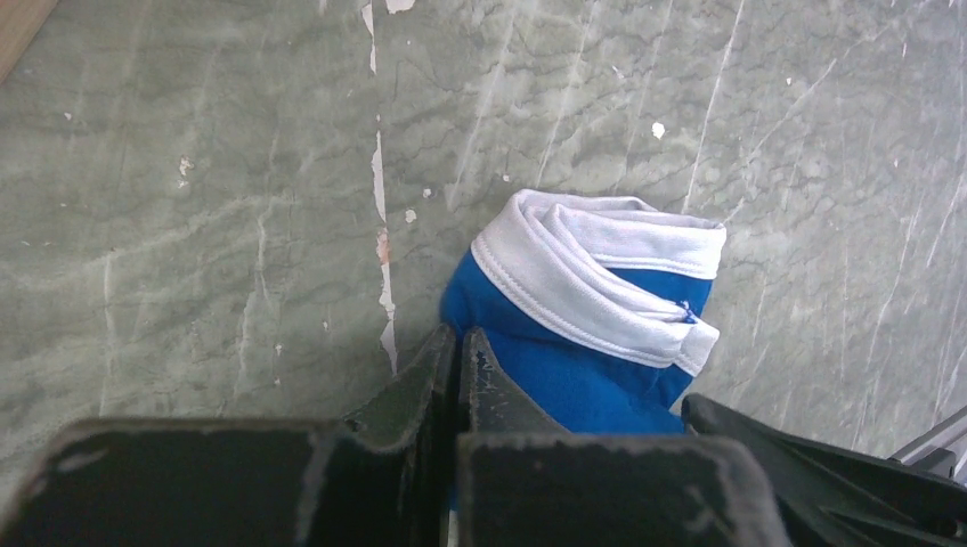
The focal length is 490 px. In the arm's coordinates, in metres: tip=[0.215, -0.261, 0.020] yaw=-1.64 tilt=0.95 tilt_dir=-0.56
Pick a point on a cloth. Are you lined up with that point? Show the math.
Cloth: at (585, 272)
Spot straight below the gripper: (446, 328)
Error right in the image ≈ 0.032 m
Error up in the image ≈ 0.018 m
Image right, in the arm's axes = (cos(yaw), sin(yaw)) = (cos(-1.64), sin(-1.64)) = (-0.069, -0.998)
Image up, in the arm's axes = (-sin(yaw), cos(yaw)) = (0.998, -0.069)
Move = error right * image right + error up * image up = 0.032 * (-0.069, -0.998) + 0.018 * (0.998, -0.069) = (0.016, -0.033) m
Target = tip + move = (0.215, -0.261) + (0.016, -0.033) = (0.231, -0.294) m
Length of the move = sqrt(0.016^2 + (-0.033)^2) = 0.037 m
Lined up (within 0.02 m)? 0.037 >= 0.02, so no
